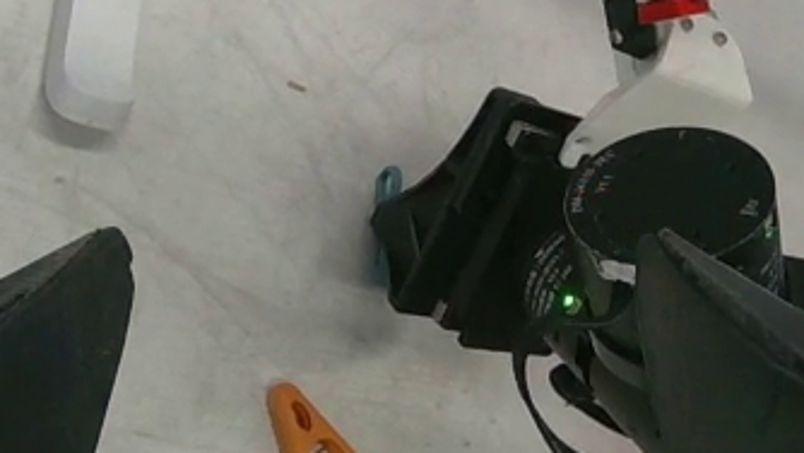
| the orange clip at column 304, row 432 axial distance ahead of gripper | 8 cm. |
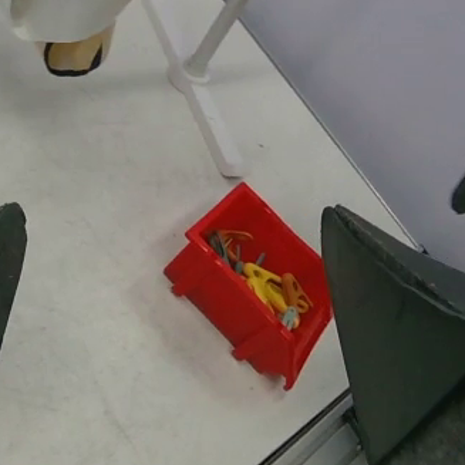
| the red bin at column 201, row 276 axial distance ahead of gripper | 17 cm. |
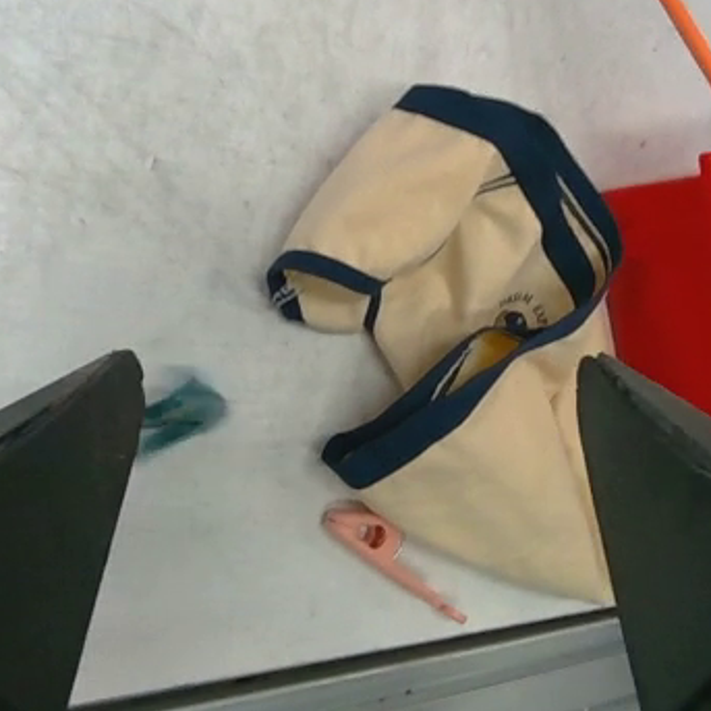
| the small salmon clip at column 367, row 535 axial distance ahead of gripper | 4 cm. |
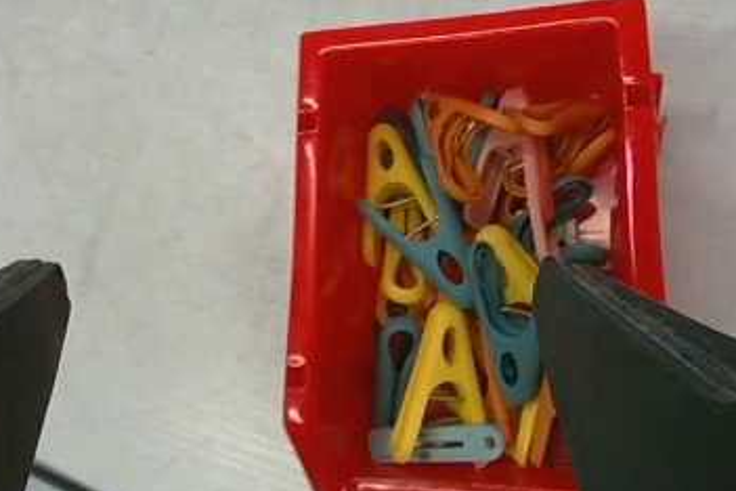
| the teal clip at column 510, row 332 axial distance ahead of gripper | 6 cm. |
